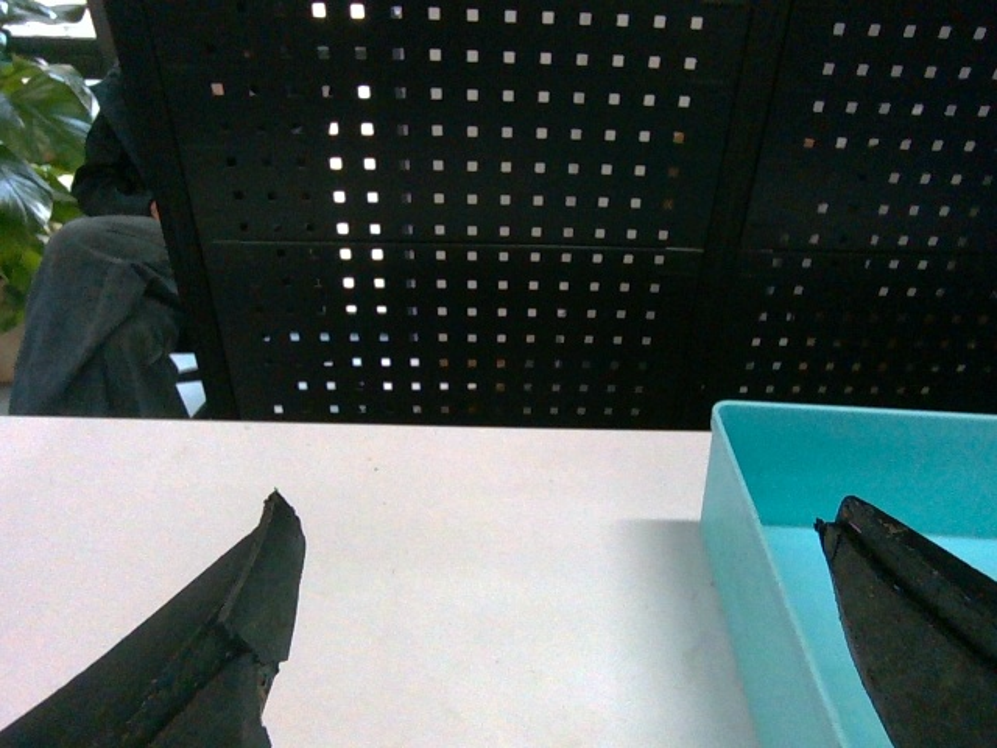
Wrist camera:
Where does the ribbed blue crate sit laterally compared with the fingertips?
11.4 cm to the right.
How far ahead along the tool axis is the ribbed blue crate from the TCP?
16.7 cm.
